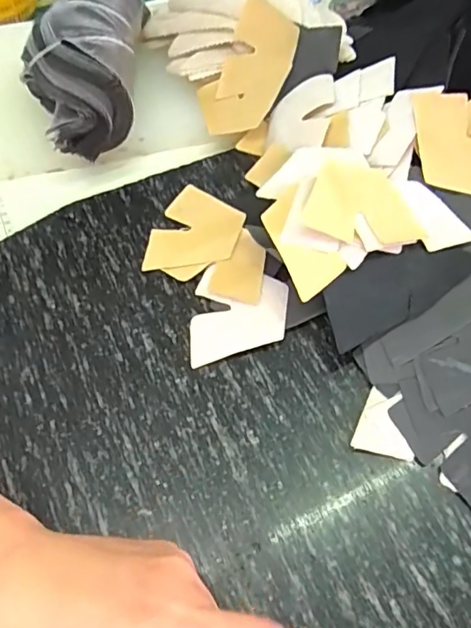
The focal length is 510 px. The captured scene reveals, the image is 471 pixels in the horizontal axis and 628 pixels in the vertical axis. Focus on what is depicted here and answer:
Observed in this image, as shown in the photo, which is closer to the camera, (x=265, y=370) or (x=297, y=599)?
(x=297, y=599)

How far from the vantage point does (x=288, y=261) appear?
0.306m

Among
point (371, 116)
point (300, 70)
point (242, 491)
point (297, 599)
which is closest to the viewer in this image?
point (297, 599)

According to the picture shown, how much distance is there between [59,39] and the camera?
0.397 meters

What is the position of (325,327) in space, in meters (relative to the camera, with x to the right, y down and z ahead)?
(0.056, 0.009, 0.316)

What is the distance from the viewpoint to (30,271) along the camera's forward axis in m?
0.349

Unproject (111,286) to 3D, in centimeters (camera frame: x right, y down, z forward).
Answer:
(-8.1, -1.8, 34.0)

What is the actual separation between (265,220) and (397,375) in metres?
0.120

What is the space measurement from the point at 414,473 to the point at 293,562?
0.079 m

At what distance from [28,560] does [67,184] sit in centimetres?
32.3

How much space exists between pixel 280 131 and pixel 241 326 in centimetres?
17.0

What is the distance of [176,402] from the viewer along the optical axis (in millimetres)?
290

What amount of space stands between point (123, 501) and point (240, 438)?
0.069 metres

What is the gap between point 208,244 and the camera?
1.144ft

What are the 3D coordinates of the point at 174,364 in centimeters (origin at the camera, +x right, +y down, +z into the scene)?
(-3.6, 3.0, 30.4)

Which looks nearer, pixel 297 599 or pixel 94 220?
pixel 297 599

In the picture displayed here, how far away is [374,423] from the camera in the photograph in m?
0.275

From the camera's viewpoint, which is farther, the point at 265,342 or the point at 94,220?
the point at 94,220

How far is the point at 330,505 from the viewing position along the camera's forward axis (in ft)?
0.830

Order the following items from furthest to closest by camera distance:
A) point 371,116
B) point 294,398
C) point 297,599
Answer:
point 371,116 → point 294,398 → point 297,599

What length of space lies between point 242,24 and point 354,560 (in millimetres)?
408

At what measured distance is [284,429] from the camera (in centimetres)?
27.9

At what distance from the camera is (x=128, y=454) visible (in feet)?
0.899
